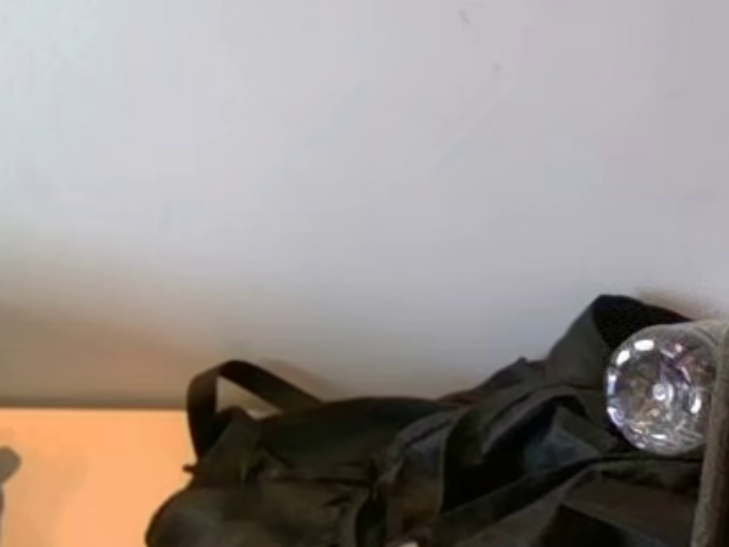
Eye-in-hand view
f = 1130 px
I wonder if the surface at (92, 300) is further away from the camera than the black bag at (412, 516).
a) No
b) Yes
b) Yes
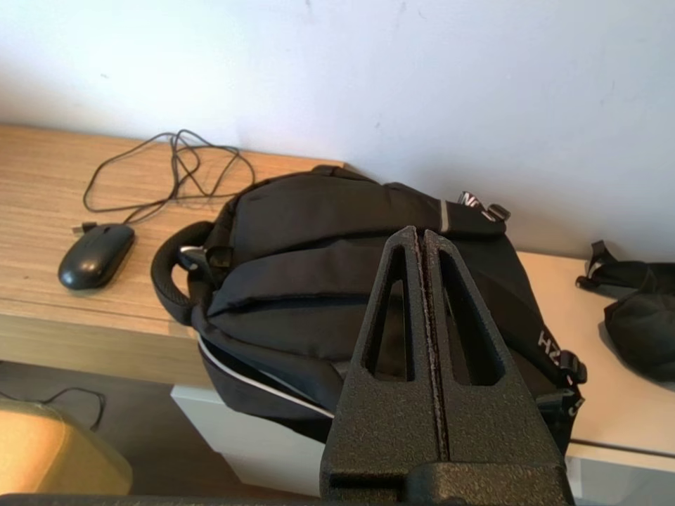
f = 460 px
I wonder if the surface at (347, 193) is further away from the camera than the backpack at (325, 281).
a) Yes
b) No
a) Yes
